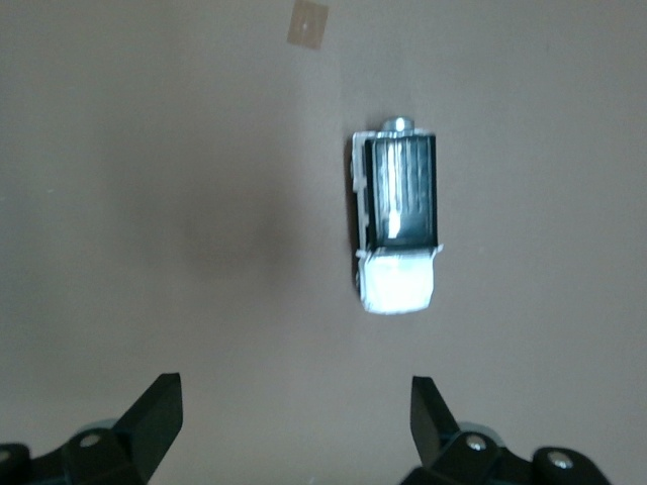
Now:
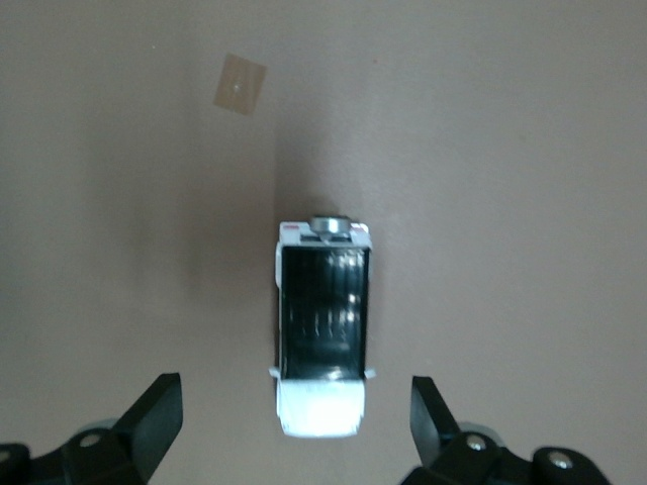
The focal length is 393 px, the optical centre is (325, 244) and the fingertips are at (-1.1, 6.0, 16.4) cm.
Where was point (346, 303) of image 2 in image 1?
[418, 186]
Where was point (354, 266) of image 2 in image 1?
[423, 151]
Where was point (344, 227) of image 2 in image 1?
[409, 127]
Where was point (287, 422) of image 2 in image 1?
[372, 301]
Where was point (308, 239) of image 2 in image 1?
[382, 135]
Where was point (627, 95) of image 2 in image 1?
out of view
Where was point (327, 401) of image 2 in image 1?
[403, 275]
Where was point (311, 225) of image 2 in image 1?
[381, 129]
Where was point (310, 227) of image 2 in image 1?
[380, 131]
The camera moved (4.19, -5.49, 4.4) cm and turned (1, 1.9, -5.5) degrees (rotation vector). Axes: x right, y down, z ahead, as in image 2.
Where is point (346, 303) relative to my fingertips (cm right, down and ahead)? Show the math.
Match in image 1: (418, 186)
Lens distortion: small
Without the rotation = (418, 186) rotated by (-1, -1.9, 5.5) degrees = (409, 202)
Parallax in y = 202 − 303 = -101 px
Pixels from centre = 202 − 244 = -42 px
Depth = (focal length × move down − pixels from centre × move ahead) ÷ parallax = (393 × (-5.49) − (-42) × 4.4) ÷ (-101) = (-2157.57 − (-184.8)) ÷ (-101) = -1972.77 ÷ (-101) = 19.5 cm
Right of the camera = (x − centre x) × depth ÷ focal length = (346 − 325) × 19.5 ÷ 393 = 1.0 cm
Down from the camera = (y − centre y) × depth ÷ focal length = (303 − 244) × 19.5 ÷ 393 = 2.9 cm
From the fingertips = (right, down, depth) − fingertips = (1.0, 2.9, 19.5) − (-1.1, 6.0, 16.4) = (2.1, -3.1, 3.1) cm
Would closing now pinch that exact spot? no
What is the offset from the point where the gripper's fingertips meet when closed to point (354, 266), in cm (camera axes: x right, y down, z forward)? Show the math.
Match in image 1: (423, 151)
Lens distortion: small
Without the rotation = (423, 151) rotated by (-1, -1.9, 5.5) degrees = (417, 168)
Parallax in y = 168 − 266 = -98 px
Pixels from centre = 168 − 244 = -76 px
Depth = (focal length × move down − pixels from centre × move ahead) ÷ parallax = (393 × (-5.49) − (-76) × 4.4) ÷ (-98) = (-2157.57 − (-334.4)) ÷ (-98) = -1823.17 ÷ (-98) = 18.6 cm
Right of the camera = (x − centre x) × depth ÷ focal length = (354 − 325) × 18.6 ÷ 393 = 1.4 cm
Down from the camera = (y − centre y) × depth ÷ focal length = (266 − 244) × 18.6 ÷ 393 = 1.0 cm
From the fingertips = (right, down, depth) − fingertips = (1.4, 1.0, 18.6) − (-1.1, 6.0, 16.4) = (2.5, -5.0, 2.2) cm
Would closing now pinch that exact spot? no
